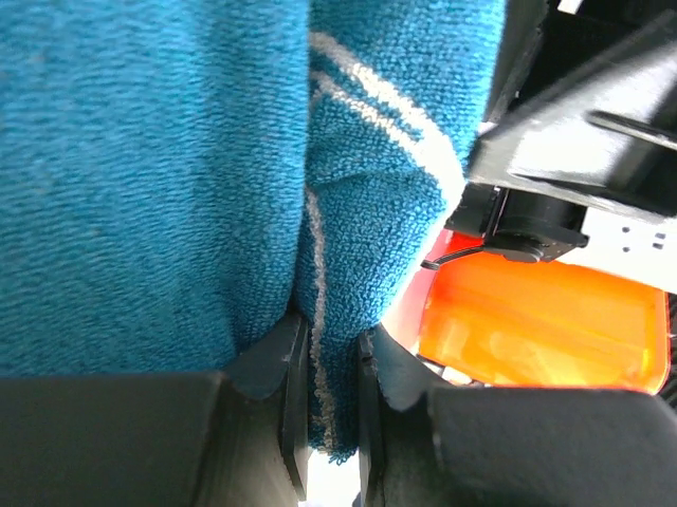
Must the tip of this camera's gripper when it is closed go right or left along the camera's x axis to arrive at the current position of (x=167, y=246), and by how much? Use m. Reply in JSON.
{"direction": "left", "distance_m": 0.038}

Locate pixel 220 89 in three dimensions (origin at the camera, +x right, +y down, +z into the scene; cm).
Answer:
(-2.6, -3.7, 9.0)

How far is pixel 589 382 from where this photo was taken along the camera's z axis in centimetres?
62.5

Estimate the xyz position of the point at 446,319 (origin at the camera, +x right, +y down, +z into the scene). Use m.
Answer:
(0.193, 0.112, 0.745)

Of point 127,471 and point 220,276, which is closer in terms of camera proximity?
point 127,471

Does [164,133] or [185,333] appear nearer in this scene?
[164,133]

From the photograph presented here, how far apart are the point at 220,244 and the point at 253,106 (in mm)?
35

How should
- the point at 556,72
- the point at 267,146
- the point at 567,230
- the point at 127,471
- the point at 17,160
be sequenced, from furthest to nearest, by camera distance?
the point at 567,230
the point at 556,72
the point at 267,146
the point at 17,160
the point at 127,471

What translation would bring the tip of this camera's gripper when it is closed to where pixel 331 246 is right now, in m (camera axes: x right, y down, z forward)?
(0.000, -0.022, -0.038)

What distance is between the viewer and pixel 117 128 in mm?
78

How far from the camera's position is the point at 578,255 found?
39.3 centimetres

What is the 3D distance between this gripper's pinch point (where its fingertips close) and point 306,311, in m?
0.032

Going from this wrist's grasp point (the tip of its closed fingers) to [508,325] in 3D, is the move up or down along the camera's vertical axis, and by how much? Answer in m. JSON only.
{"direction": "down", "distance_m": 0.096}

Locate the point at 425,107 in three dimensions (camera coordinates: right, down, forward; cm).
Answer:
(2.1, -3.7, 10.0)

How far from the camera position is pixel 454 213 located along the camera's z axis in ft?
1.417

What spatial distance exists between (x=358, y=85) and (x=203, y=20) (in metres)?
0.036

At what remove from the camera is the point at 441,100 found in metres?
0.099

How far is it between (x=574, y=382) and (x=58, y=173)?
732mm

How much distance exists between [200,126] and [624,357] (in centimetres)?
71.1

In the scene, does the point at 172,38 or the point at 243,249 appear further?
the point at 243,249

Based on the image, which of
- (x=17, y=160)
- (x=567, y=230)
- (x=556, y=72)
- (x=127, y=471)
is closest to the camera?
(x=127, y=471)

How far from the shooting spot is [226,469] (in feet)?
0.152

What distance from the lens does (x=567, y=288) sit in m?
0.659

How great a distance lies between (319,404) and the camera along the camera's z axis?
12.0 cm

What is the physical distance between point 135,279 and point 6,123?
3.8 cm

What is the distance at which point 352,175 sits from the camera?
0.351 ft

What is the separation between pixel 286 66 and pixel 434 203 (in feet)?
0.163
